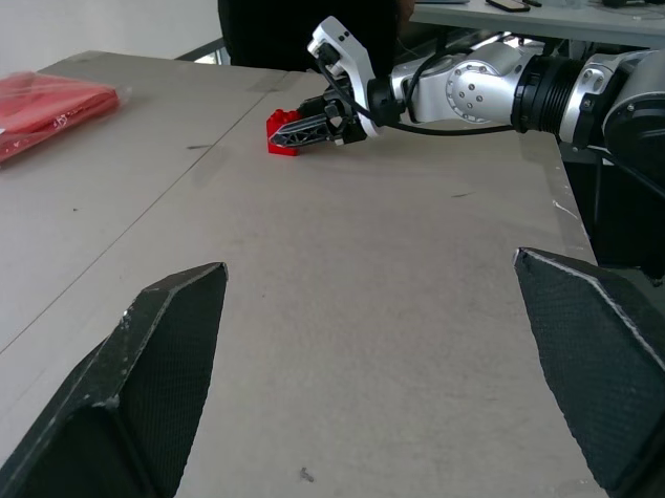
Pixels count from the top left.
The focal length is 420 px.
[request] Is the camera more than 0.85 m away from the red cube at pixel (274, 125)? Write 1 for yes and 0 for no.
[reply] 0
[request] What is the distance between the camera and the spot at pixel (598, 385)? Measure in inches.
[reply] 2.7 in
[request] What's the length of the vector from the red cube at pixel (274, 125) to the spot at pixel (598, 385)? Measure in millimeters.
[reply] 429 mm
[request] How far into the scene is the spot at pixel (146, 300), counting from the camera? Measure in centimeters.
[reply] 7.4 cm
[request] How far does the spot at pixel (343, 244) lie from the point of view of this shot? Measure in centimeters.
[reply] 35.4 cm
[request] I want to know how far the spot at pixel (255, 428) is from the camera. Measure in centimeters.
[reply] 23.1 cm
